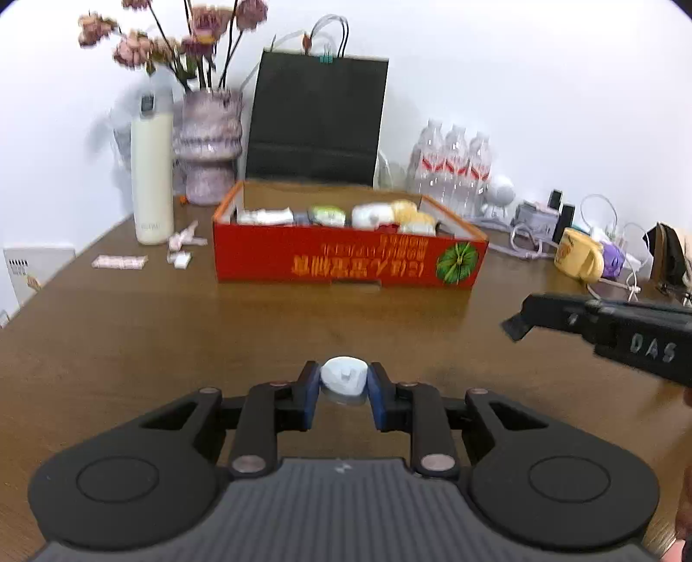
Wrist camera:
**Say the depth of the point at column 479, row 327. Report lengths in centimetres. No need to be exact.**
33cm.

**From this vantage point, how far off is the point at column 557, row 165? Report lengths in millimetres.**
725mm.

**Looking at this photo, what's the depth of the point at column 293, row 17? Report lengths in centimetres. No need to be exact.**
51cm.

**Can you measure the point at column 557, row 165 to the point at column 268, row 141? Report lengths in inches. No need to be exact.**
31in.

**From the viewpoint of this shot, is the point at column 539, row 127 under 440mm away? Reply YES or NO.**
NO.

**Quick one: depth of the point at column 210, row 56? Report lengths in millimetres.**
420mm.

